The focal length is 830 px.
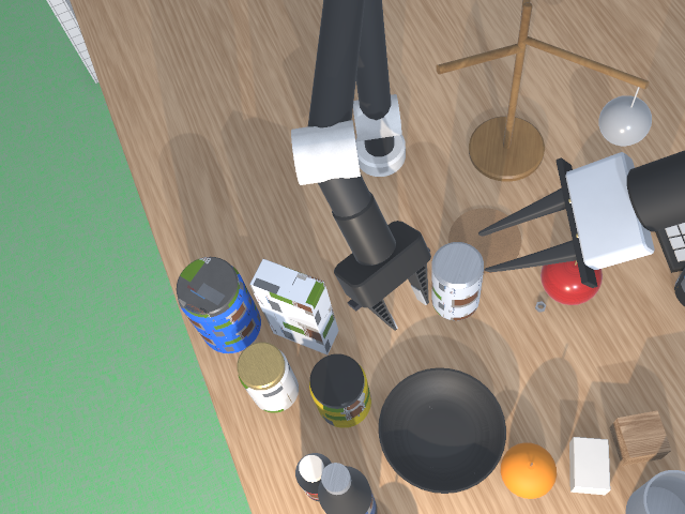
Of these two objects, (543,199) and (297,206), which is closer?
(543,199)

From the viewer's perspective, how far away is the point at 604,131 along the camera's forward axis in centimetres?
102.8

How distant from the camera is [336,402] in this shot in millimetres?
1019

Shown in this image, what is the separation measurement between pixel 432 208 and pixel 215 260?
35.4 centimetres

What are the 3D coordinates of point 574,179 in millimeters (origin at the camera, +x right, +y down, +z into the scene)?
(209, -70, 755)

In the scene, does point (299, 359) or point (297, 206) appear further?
point (297, 206)

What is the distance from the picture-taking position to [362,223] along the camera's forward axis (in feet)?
2.913

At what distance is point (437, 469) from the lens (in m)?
1.072

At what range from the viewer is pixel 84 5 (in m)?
1.485

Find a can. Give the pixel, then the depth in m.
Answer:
(456,281), 1.055 m

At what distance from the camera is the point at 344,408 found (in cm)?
103.2

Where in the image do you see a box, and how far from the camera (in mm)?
[589,466], 1026 mm

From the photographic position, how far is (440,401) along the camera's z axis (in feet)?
3.644

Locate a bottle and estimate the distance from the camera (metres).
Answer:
(345,490), 0.861 metres

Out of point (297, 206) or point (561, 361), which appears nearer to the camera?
point (561, 361)

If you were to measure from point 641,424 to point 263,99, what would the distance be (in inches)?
29.68

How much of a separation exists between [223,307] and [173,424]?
971 millimetres

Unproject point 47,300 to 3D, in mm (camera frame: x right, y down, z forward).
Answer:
(-755, 111, 2091)

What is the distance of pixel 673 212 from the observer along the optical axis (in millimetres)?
692

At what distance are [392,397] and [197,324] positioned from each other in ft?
0.896
